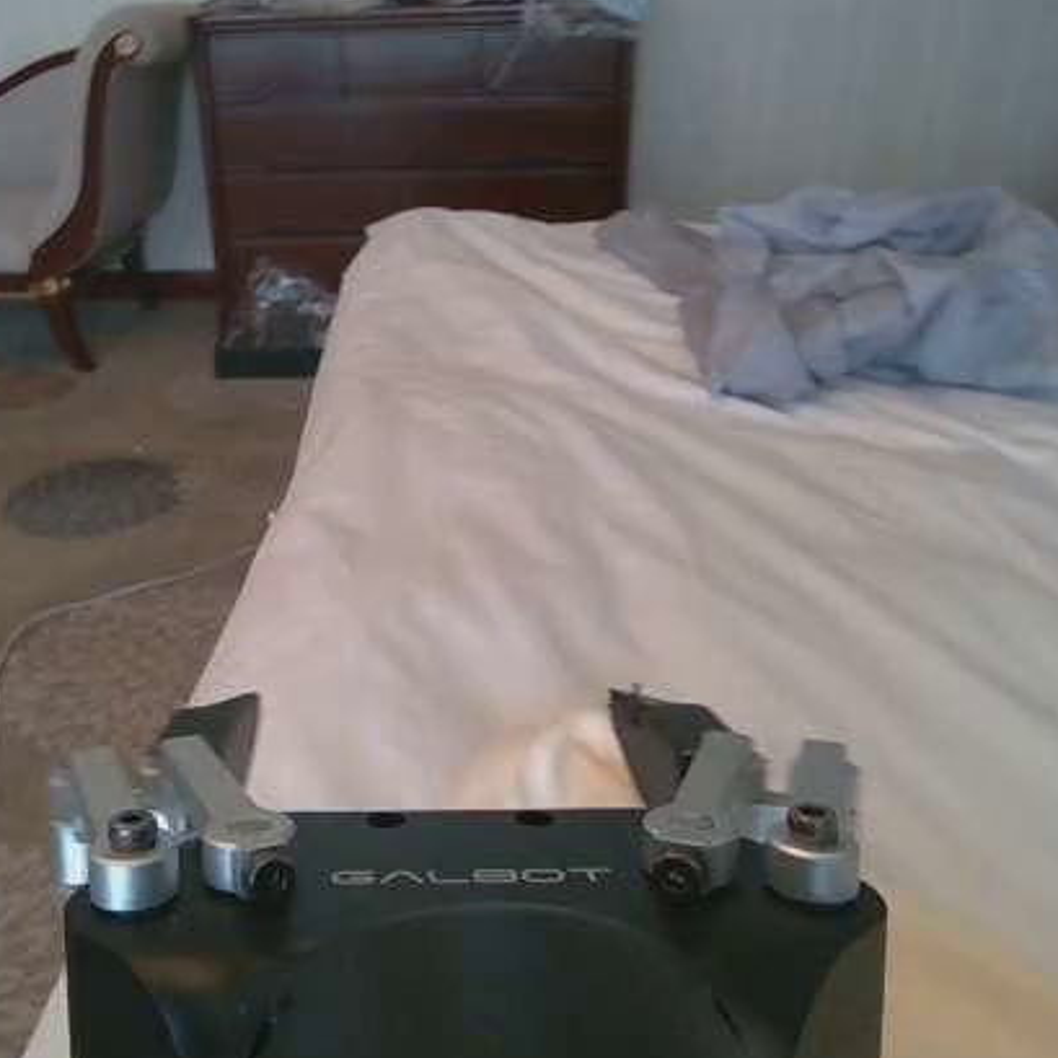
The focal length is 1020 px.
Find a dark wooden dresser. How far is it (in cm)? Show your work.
Pixel: (342, 120)
Endpoints: (208, 174), (628, 134)
Size in pixels = sqrt((628 - 208)^2 + (174 - 134)^2) = 422 px
Real size ≈ 112.2 cm
Depth = focal length * real size / size in pixels = 1020 * 112.2 / 422 = 271.2 cm
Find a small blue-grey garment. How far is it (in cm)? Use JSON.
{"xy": [826, 283], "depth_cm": 85.4}
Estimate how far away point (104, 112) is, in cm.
247.8
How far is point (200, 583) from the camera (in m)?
1.765
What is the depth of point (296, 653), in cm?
49.6
